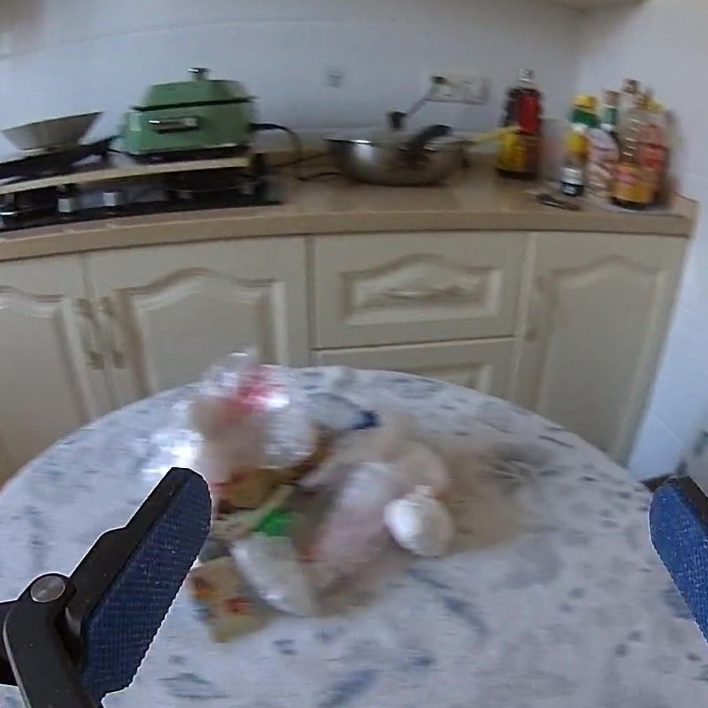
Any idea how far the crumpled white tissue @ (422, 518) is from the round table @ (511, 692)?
13.1 centimetres
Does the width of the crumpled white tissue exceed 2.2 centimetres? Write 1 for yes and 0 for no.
1
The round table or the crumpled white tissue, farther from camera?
The crumpled white tissue
